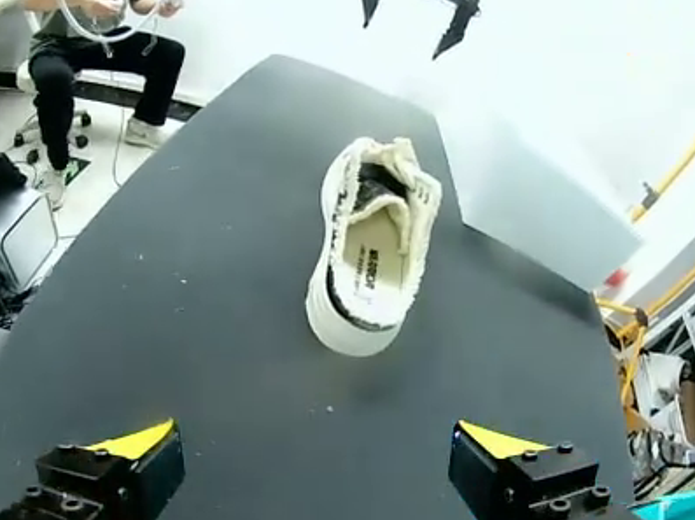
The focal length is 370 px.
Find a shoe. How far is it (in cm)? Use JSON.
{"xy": [379, 198], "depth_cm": 28.8}
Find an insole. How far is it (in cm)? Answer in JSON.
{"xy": [372, 279], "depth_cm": 30.3}
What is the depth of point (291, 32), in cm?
130.4
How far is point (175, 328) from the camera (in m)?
0.25
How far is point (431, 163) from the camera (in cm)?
53.8
